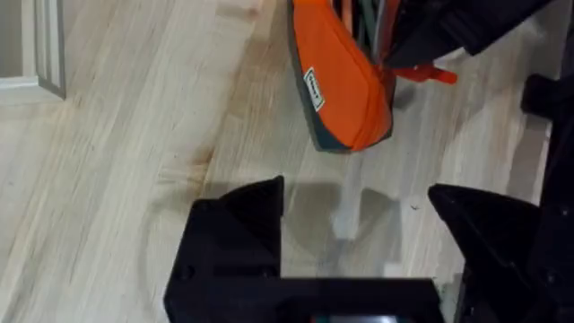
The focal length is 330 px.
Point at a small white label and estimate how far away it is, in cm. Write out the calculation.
Pixel: (317, 100)
Edge pixels: (307, 71), (320, 107)
Apparent size = √((320 - 307)² + (107 - 71)²) = 38 px
Real size ≈ 3.5 cm
Depth = focal length × real size / apparent size = 330 × 3.5 / 38 = 30.4 cm
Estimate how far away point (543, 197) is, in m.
0.36
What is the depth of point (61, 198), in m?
0.33
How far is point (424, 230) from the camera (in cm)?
35.1
